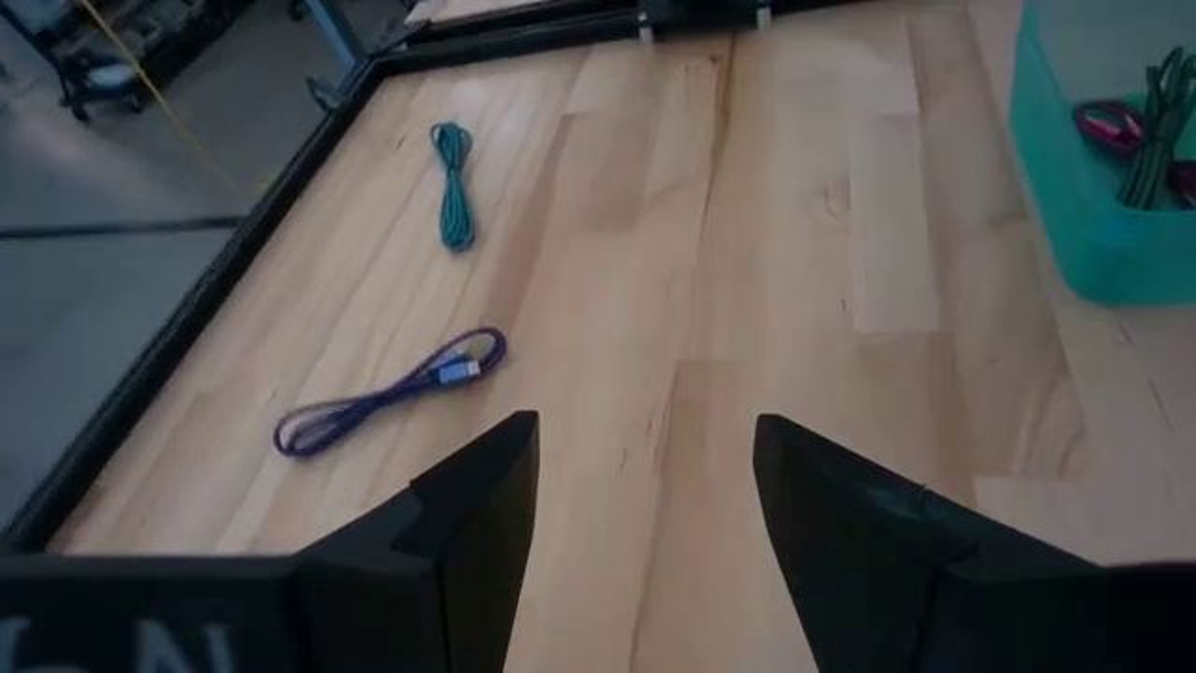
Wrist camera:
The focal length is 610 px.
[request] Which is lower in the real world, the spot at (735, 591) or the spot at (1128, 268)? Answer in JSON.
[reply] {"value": "spot at (735, 591)"}
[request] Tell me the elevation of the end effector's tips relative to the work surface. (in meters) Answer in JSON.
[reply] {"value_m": 0.181}
